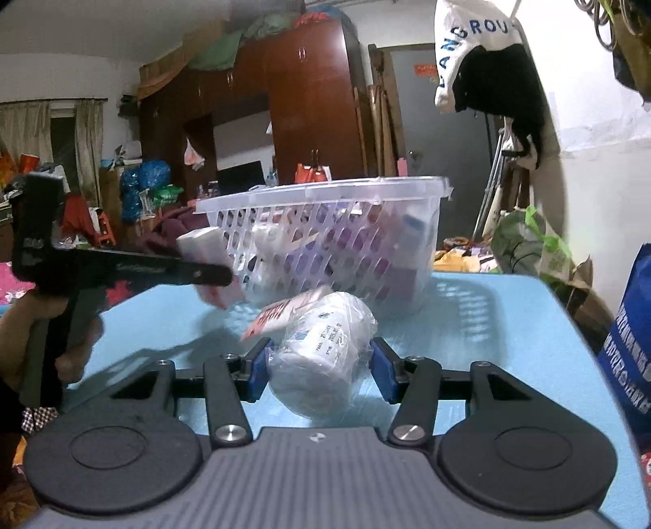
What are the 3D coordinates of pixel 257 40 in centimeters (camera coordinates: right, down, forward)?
(-63.1, -222.1, 222.1)

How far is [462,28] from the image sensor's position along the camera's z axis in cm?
83.9

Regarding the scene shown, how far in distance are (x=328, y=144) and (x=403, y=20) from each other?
165.7 centimetres

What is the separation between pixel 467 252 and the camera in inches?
56.09

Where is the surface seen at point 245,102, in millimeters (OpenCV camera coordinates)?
(-760, -1661, 2560)

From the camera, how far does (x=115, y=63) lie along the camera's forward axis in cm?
265.2

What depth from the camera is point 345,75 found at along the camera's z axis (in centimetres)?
212.0

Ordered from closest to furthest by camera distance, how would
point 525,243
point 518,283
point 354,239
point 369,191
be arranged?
point 369,191, point 354,239, point 518,283, point 525,243

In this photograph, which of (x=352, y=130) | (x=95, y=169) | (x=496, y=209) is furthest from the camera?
(x=95, y=169)

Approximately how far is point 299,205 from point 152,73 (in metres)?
4.07

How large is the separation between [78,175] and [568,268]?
4.34 m

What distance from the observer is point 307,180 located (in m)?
2.47

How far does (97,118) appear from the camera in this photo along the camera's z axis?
8.871 feet

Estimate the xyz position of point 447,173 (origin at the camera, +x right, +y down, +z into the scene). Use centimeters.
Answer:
(108.9, -87.4, 241.1)

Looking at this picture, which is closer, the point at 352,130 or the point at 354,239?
the point at 354,239

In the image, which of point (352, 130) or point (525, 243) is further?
point (352, 130)

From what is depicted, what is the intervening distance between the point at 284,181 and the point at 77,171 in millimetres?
2656

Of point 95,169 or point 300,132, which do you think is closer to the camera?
point 300,132

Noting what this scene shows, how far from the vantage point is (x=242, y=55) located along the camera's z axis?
91.29 inches

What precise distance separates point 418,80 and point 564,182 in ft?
6.34

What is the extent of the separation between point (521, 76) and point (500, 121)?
4.876ft

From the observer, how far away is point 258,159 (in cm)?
311.2

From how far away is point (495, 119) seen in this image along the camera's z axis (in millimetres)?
2110
